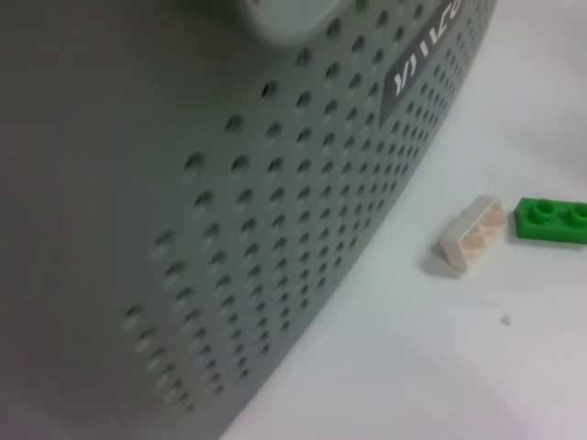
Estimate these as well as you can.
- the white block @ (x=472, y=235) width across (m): 0.021
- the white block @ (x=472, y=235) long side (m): 0.035
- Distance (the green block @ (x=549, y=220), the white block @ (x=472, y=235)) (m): 0.037
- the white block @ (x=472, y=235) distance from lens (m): 0.235
